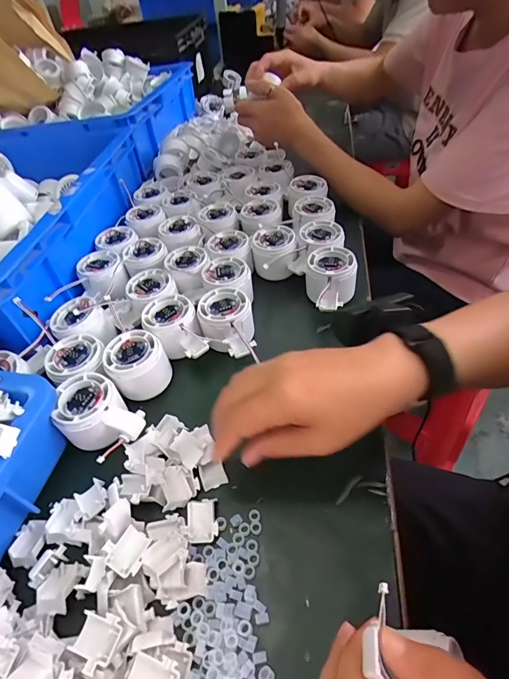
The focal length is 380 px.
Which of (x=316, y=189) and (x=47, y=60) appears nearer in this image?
(x=316, y=189)

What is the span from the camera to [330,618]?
0.253 meters

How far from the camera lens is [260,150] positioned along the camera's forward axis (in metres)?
0.699

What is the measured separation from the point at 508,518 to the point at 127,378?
0.403 meters

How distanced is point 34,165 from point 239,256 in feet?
1.693

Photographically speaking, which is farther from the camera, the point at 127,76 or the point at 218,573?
the point at 127,76

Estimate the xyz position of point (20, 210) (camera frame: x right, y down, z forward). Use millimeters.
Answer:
(-288, -159, 462)

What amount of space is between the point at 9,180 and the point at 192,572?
1.908 ft

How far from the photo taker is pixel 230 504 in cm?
31.1

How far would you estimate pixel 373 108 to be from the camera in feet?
4.099

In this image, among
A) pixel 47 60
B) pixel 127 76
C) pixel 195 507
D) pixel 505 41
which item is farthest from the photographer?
pixel 127 76

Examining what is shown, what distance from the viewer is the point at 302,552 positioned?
282 millimetres

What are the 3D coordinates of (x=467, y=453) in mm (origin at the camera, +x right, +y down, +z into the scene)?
(660, 354, 1164)

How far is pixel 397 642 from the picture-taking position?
180 mm

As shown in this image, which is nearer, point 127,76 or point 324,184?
point 324,184

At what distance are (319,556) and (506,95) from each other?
1.753 feet

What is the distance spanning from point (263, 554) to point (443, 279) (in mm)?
634

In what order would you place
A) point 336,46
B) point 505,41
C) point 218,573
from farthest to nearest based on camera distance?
1. point 336,46
2. point 505,41
3. point 218,573

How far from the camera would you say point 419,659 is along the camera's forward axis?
17.4cm

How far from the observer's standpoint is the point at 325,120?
104.2 cm

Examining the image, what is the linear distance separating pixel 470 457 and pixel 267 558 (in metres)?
1.119

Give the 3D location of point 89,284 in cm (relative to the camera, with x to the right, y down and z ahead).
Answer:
(-20.9, -6.9, 47.6)

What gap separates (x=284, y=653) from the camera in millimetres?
241
